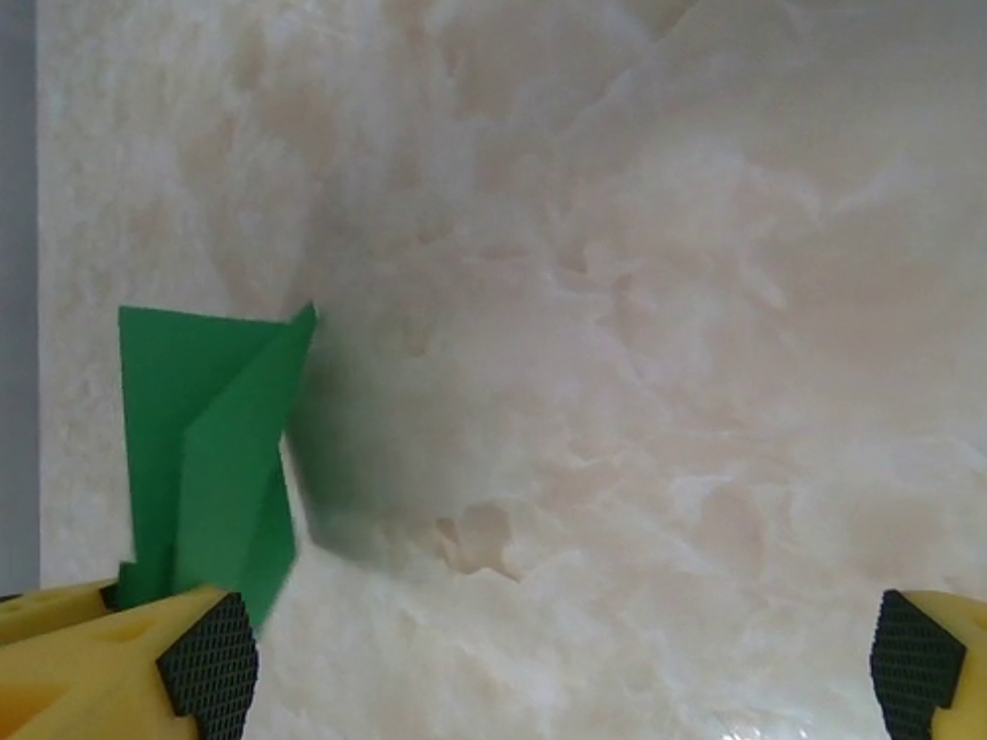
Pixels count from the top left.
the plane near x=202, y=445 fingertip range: 20.5 cm.
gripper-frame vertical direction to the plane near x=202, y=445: Down.
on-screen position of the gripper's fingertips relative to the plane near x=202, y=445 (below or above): Below.
